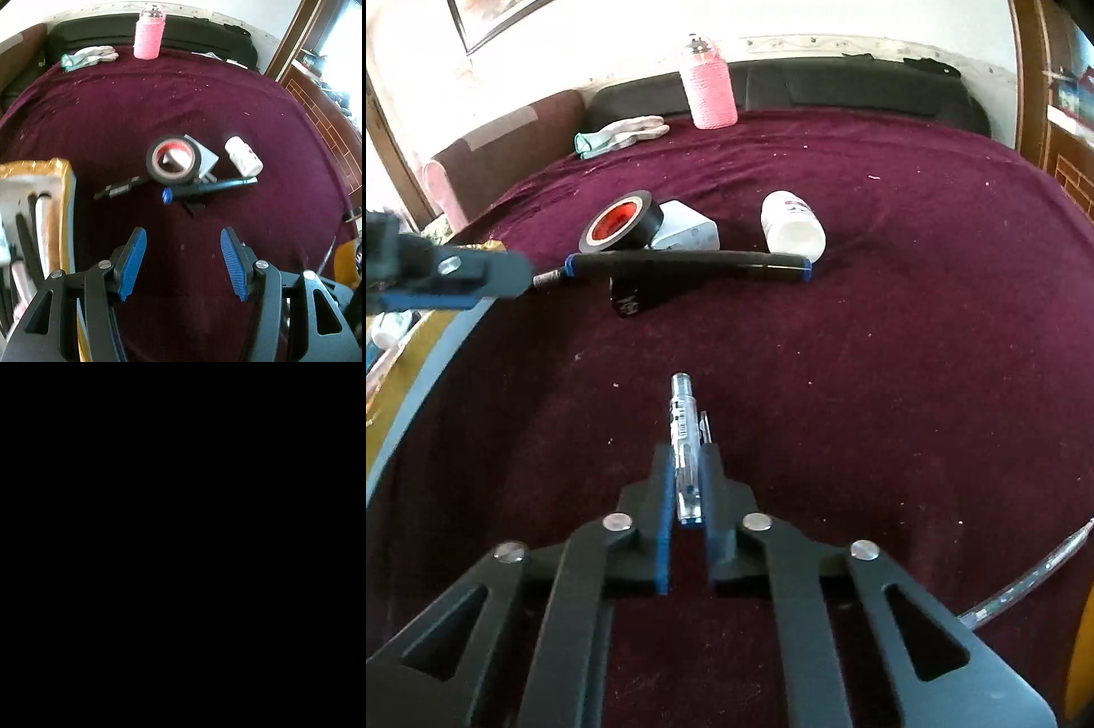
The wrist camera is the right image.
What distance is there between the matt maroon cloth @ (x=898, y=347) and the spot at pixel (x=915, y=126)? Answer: 534 mm
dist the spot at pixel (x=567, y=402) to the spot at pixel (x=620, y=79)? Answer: 1953 mm
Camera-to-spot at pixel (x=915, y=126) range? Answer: 430 mm
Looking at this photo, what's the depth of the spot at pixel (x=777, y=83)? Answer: 1093 mm
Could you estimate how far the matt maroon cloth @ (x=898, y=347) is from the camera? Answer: 161 mm
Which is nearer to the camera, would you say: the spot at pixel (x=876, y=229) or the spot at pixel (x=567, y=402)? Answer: the spot at pixel (x=567, y=402)
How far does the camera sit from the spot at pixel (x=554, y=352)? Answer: 189 mm
